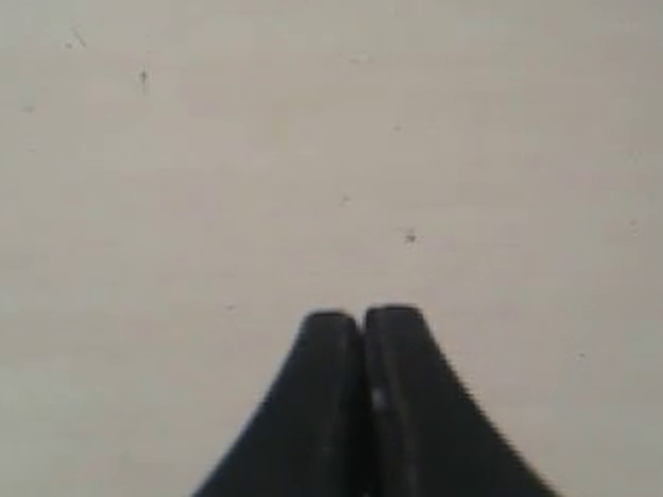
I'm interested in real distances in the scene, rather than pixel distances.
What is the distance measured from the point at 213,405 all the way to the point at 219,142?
162 millimetres

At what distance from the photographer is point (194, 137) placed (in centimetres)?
49.3

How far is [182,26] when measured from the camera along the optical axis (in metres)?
0.58

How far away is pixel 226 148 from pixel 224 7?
15.1 cm

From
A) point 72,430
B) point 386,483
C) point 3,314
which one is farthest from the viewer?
point 3,314

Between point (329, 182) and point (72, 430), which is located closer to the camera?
point (72, 430)

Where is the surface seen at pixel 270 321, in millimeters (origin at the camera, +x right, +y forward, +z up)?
(-23, 395, -27)

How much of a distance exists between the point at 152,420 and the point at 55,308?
7.1 centimetres

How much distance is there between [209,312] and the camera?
400mm

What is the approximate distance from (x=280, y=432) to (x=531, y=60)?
0.49 m

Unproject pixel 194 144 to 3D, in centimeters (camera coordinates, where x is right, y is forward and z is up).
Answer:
(-6.5, 48.8, 4.9)

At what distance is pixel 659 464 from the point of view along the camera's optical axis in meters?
0.34

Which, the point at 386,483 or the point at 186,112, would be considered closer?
the point at 386,483

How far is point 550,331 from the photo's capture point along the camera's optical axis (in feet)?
1.28

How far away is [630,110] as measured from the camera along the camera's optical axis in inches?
20.05

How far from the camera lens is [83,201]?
456 mm

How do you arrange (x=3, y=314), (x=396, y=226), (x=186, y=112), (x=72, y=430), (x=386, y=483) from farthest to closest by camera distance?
1. (x=186, y=112)
2. (x=396, y=226)
3. (x=3, y=314)
4. (x=72, y=430)
5. (x=386, y=483)

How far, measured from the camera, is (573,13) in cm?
59.1

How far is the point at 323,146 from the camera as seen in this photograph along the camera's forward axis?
19.10 inches

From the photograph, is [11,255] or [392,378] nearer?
[392,378]

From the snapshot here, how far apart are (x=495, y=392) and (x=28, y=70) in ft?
1.03

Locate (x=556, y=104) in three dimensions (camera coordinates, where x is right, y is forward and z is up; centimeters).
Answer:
(11.3, 51.3, 7.2)

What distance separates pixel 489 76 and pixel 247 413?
9.91 inches
